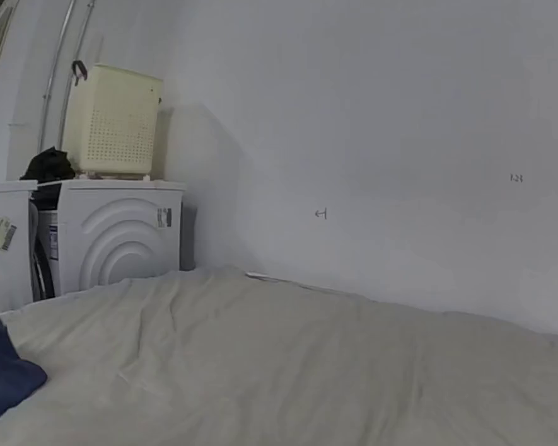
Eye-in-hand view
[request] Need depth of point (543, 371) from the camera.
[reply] Close to 0.52 metres.
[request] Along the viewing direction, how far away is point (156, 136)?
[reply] Roughly 1.83 metres from the viewpoint.
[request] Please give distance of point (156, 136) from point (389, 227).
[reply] About 1.30 metres, straight-line.
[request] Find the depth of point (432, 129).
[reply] 1.08 metres or so.
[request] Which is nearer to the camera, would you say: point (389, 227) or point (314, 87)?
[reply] It looks like point (389, 227) is nearer.
